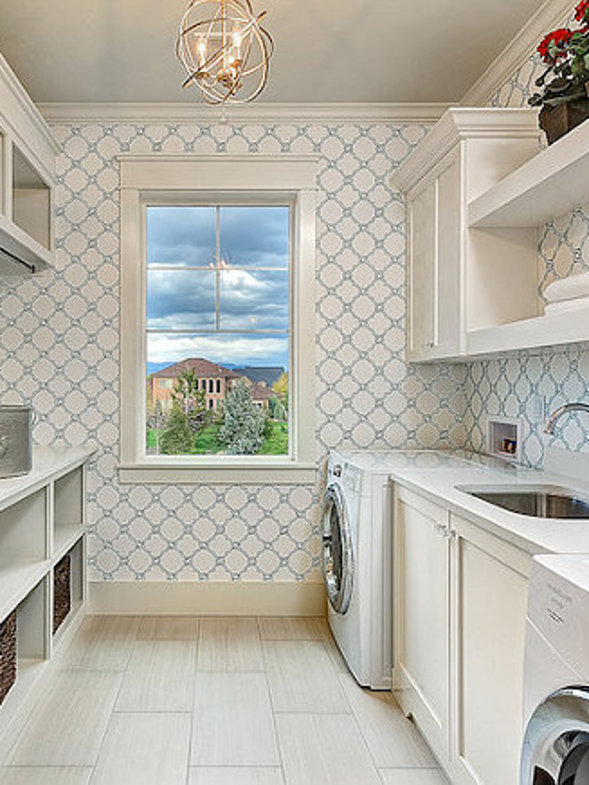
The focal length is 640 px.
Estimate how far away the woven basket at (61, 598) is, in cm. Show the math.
Edge pixels: (67, 554), (54, 634)
Real size ≈ 37.6 cm
Apparent size = √((67 − 54)² + (634 − 554)²) = 81 px
Depth = focal length × real size ÷ apparent size = 640 × 37.6 ÷ 81 = 297.1 cm
